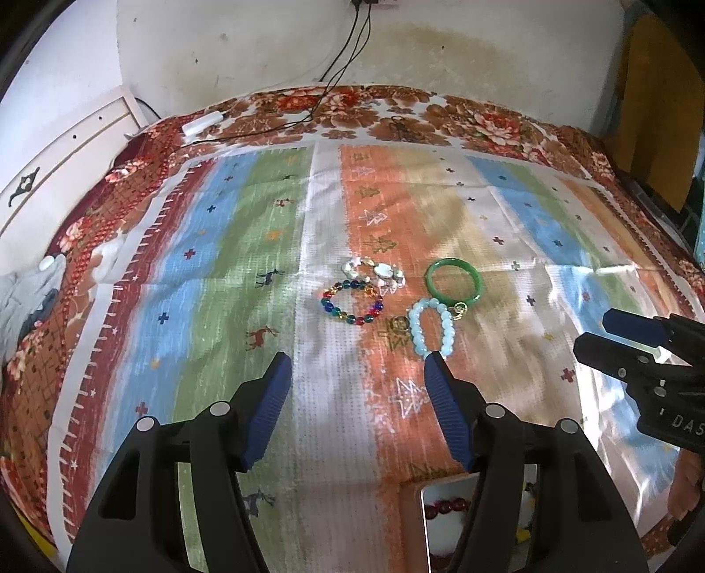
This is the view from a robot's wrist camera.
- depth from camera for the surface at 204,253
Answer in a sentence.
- Judging by eye, the surface at 204,253 is 0.332 meters from the camera.
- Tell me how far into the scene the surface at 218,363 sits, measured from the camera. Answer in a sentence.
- From where the picture was taken, the surface at 218,363 is about 0.235 meters away.
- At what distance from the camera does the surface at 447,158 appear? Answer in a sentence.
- In this image, the depth of the surface at 447,158 is roughly 0.554 meters.
